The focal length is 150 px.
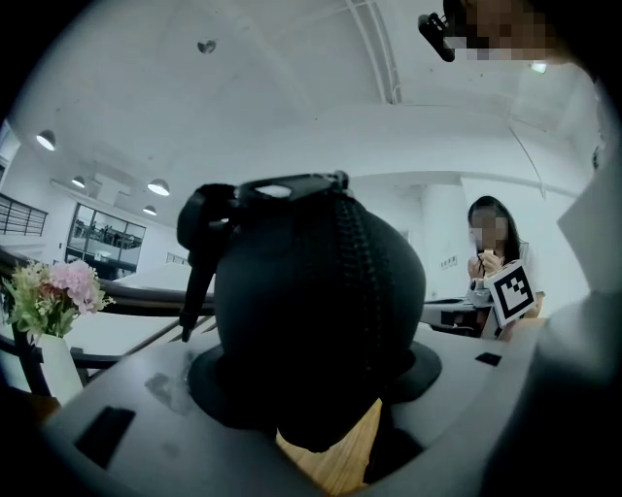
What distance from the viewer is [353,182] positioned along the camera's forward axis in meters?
1.435

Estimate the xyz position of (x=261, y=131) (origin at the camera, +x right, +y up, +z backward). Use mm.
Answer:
(-971, 2179, -2234)

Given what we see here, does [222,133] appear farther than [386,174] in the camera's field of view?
Yes

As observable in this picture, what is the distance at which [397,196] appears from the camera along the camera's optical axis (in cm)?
296.2

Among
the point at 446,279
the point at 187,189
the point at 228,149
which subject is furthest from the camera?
the point at 187,189

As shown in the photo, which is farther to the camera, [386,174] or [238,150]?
[238,150]

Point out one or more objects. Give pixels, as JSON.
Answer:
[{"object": "case", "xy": [312, 312]}, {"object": "black strap", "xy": [197, 255]}]

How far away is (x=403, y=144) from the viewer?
1.166 metres

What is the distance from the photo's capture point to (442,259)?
1.492 meters

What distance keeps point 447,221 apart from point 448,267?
0.539 m

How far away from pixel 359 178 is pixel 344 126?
36.67 inches

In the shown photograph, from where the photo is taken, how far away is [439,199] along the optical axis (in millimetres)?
1588

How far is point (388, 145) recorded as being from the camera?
1.246m

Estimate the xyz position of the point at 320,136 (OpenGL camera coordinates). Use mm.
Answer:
(87, 1537, -1734)

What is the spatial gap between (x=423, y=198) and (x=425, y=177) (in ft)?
6.176

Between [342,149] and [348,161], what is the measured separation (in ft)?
0.743

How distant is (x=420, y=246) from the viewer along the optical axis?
2.540 m

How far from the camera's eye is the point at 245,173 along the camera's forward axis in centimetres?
237.8
